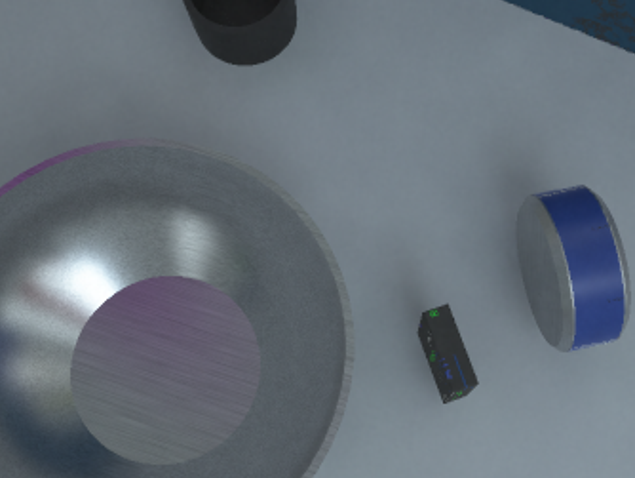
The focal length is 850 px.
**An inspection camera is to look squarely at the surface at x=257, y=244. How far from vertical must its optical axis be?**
About 46°

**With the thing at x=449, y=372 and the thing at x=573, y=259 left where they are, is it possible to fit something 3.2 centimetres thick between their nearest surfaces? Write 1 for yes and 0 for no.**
1

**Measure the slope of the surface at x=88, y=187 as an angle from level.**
About 65°

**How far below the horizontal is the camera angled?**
About 73°

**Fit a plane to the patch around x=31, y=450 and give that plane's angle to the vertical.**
About 48°

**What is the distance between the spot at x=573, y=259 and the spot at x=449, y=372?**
About 8.1 centimetres

